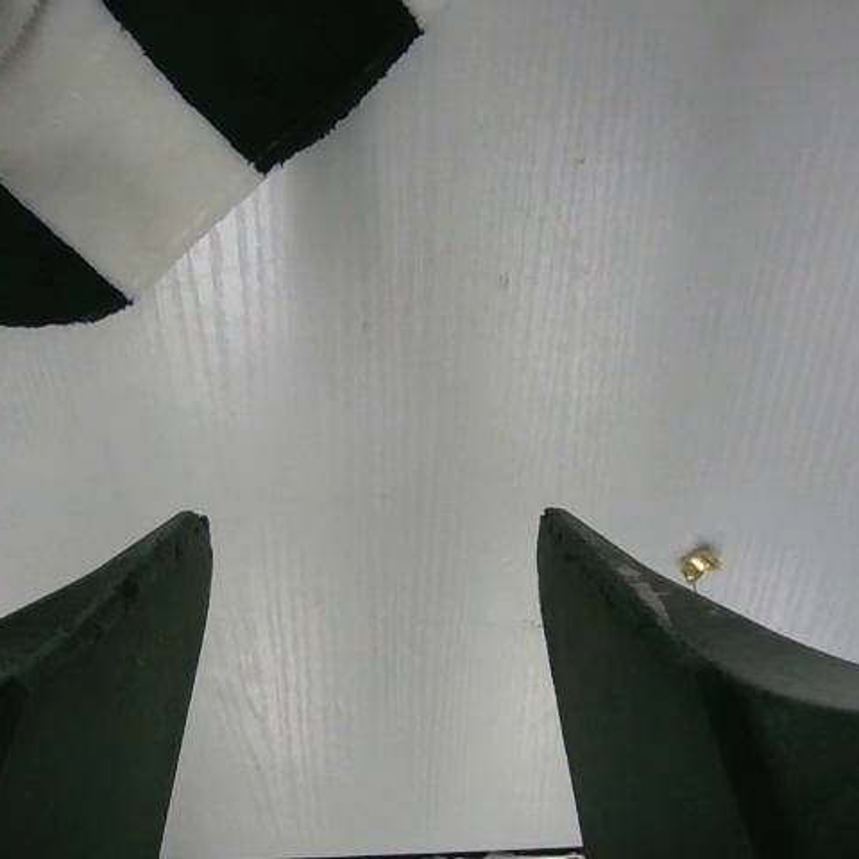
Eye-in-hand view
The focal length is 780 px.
Would telling the robot to swing its gripper leftward in the camera frame send it away from it or toward it, with respect to the gold stud seen at 702,562? Format: JSON
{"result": "away from it"}
If the gold stud seen at 702,562 were slid straight up to the top edge of the photo, would it still be in the left half? Format: JSON
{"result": "no"}
Which half of the picture (left or right) would you mask so that the part of the black-and-white striped cloth seen at 43,106 stays visible? Format: JSON
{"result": "right"}
